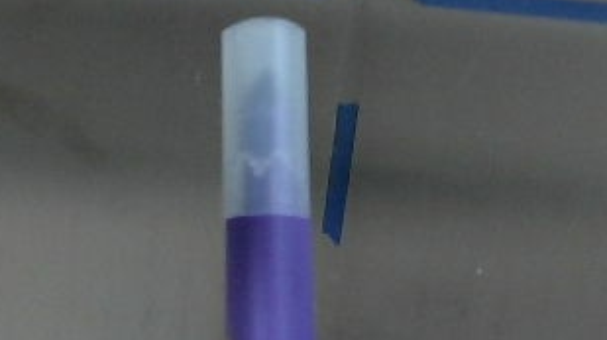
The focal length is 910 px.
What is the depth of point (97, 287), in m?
0.47
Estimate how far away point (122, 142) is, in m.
0.45
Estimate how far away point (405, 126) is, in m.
0.44
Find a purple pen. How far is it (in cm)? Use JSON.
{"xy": [266, 50], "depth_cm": 17.4}
